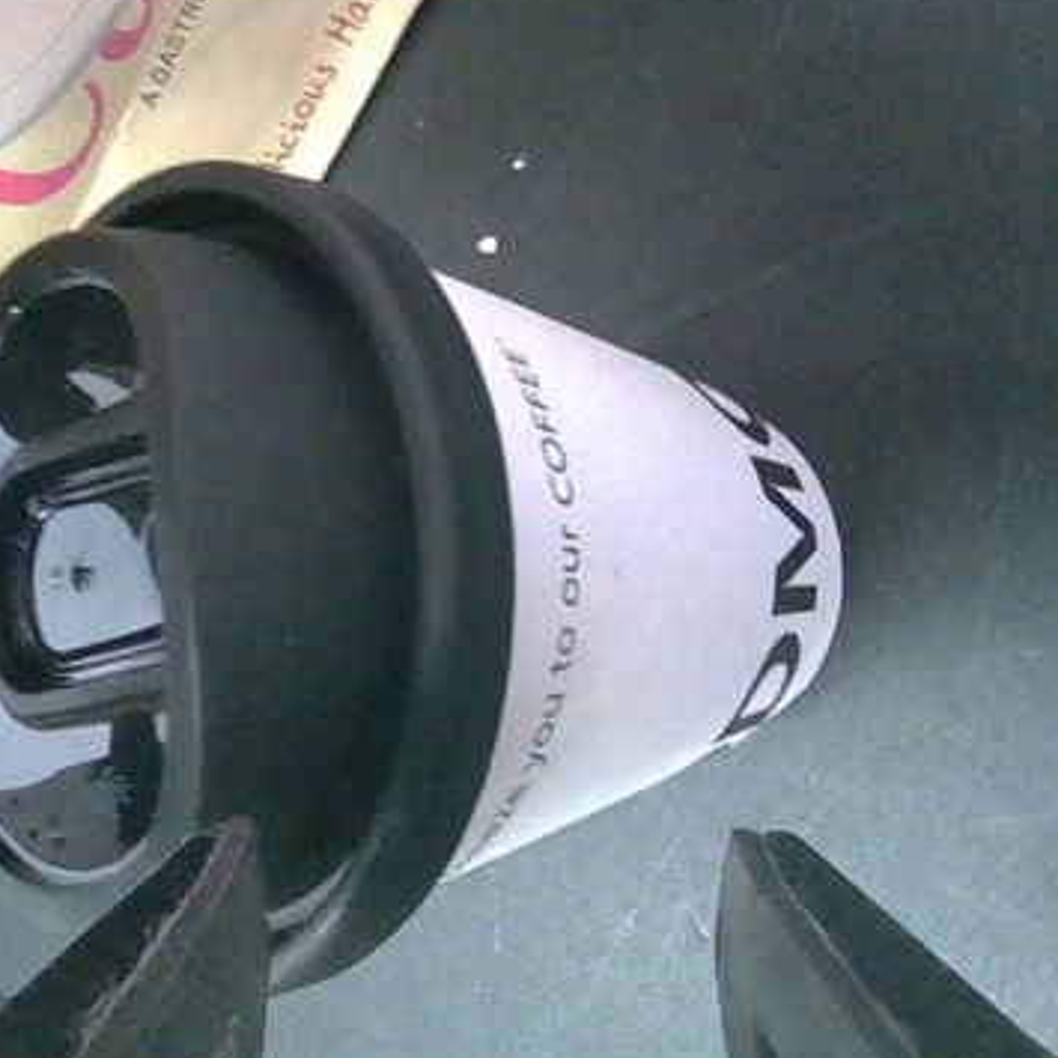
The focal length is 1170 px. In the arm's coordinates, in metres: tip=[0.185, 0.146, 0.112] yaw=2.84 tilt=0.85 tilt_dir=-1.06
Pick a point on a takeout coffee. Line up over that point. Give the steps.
Takeout coffee: pixel (621, 570)
Where the gripper would land: (943, 745)
Gap right in the image ≈ -0.007 m
Gap up in the image ≈ 0.026 m
Image right, in the arm's axes = (cos(yaw), sin(yaw)) = (cos(2.84), sin(2.84)) = (-0.955, 0.297)
Image up, in the arm's axes = (-sin(yaw), cos(yaw)) = (-0.297, -0.955)
Move = gap right · image right + gap up · image up = -0.007 · (-0.955, 0.297) + 0.026 · (-0.297, -0.955) = (-0.001, -0.027) m
New position = tip + move = (0.185, 0.146) + (-0.001, -0.027) = (0.184, 0.119) m
Length of the move = √((-0.001)² + (-0.027)²) = 0.027 m
Lined up already (within 0.02 m)? 0.027 ≥ 0.02, so no
